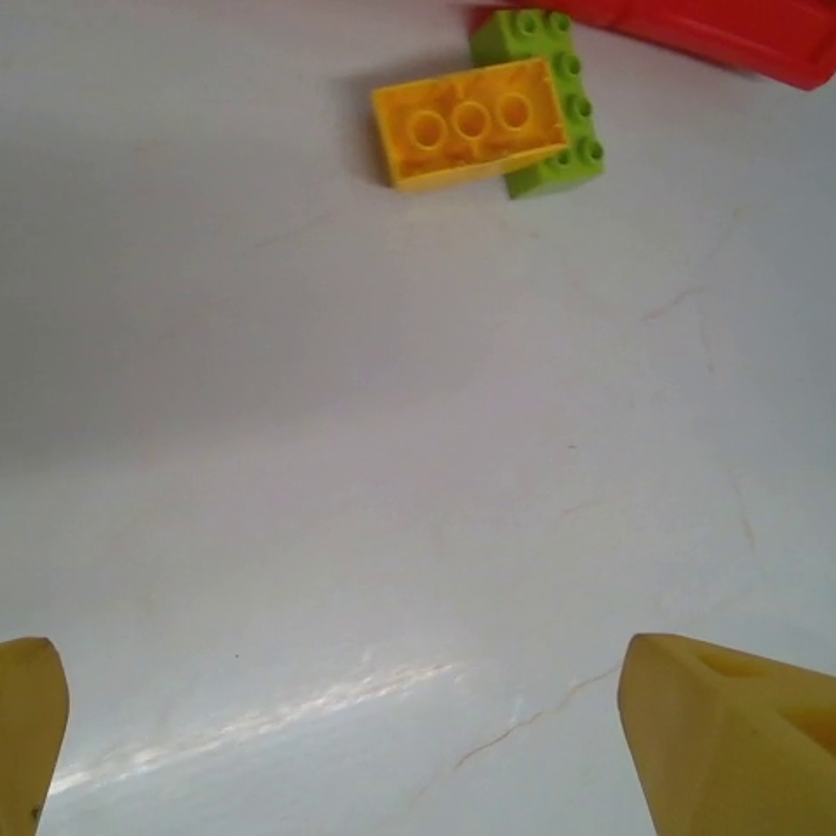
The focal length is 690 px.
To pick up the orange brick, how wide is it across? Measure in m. 0.035 m
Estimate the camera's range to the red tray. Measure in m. 0.262 m
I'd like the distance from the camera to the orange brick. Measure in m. 0.231 m
